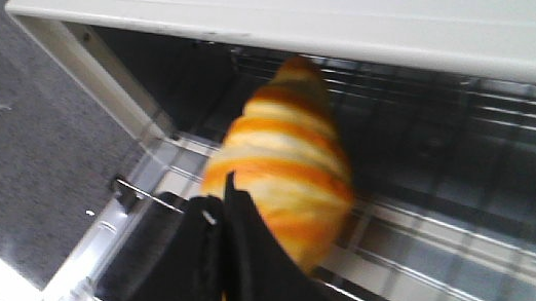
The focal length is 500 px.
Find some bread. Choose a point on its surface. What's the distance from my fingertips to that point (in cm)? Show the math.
Where the fingertips would meet: pixel (224, 233), depth ~ 11.7 cm
Bread: pixel (283, 153), depth ~ 24.5 cm
Ahead = object depth - fingertip depth = 24.5 - 11.7 = 12.8 cm
Right of the fingertips ~ 3.2 cm
Down from the fingertips ~ -0.4 cm
Total distance = sqrt(ahead**2 + right**2 + down**2) = sqrt(12.8**2 + 3.2**2 + (-0.4)**2) = 13.2 cm
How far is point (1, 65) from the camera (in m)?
0.707
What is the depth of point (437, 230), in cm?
26.5
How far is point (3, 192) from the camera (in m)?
0.526
